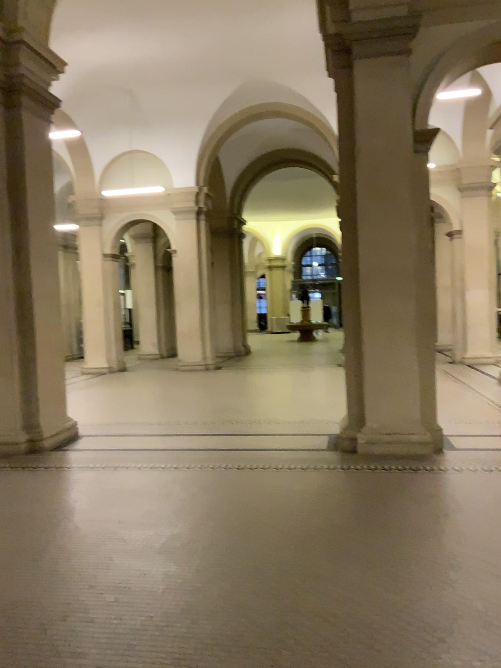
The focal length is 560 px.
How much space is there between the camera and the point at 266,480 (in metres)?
4.82

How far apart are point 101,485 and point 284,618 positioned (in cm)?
254

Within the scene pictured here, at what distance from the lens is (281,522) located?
388 centimetres

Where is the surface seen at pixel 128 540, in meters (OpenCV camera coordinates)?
(-0.80, 1.40, 3.65)

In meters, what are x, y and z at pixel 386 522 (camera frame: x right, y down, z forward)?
(0.94, 1.34, 3.83)

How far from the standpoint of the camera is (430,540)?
351 centimetres

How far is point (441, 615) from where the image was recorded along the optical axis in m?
2.65

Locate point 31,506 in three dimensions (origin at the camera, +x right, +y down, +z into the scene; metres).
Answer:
(-1.71, 1.41, 4.36)

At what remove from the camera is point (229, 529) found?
12.3ft

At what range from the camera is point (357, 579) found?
303cm

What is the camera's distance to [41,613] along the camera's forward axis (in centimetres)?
280

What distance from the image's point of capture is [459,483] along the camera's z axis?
461 cm

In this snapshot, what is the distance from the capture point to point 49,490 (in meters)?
4.70

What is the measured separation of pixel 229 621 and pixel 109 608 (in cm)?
63
